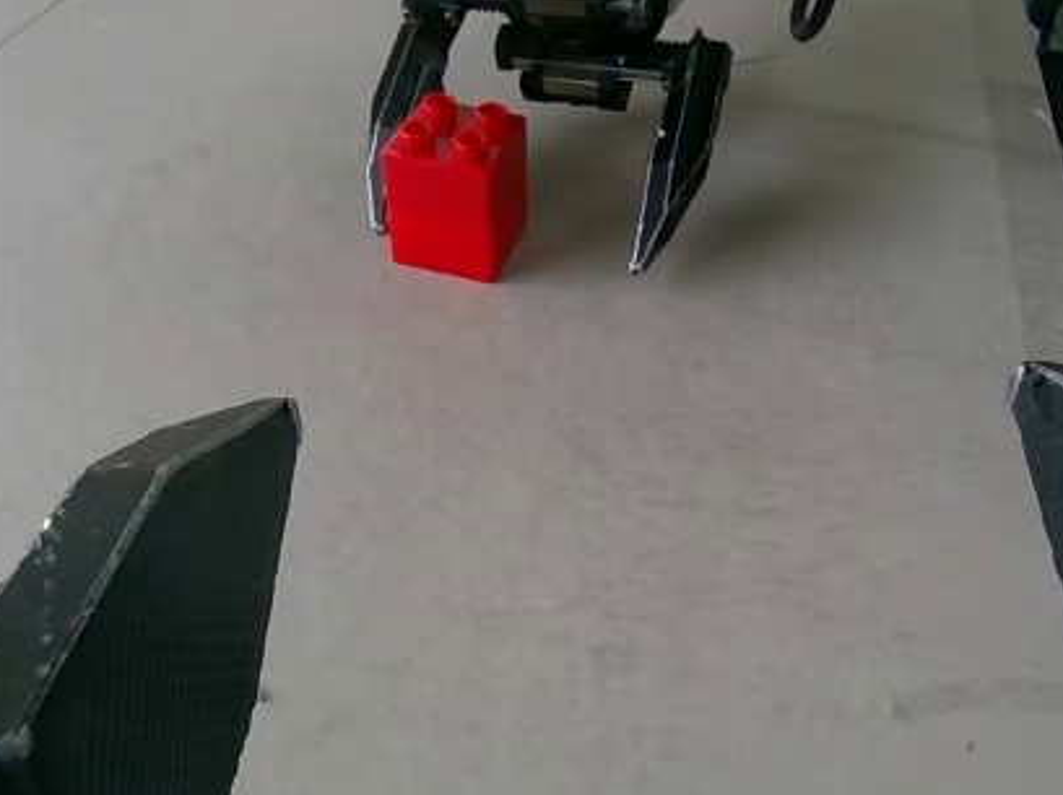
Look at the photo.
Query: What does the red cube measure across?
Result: 39 mm
